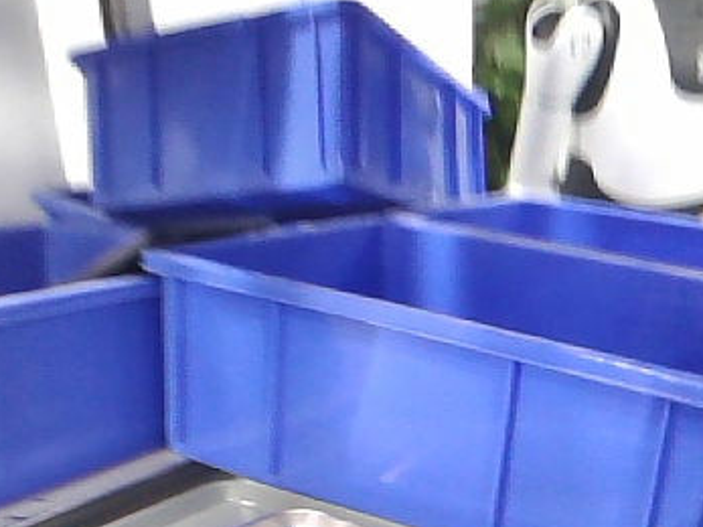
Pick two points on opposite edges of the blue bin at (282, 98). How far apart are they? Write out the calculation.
True size ≈ 19.2 cm
Edge pixels: (274, 13), (293, 213)
Apparent size = √((293 - 274)² + (213 - 13)²) = 201 px
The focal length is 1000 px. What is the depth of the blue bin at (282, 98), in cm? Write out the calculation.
Depth = focal length × true size / apparent size = 1000 × 19.2 / 201 = 95.5 cm
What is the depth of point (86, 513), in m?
0.743
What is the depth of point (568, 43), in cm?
157.1
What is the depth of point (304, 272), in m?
0.947
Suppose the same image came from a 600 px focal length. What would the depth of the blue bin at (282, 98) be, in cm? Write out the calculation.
Depth = focal length × true size / apparent size = 600 × 19.2 / 201 = 57.3 cm
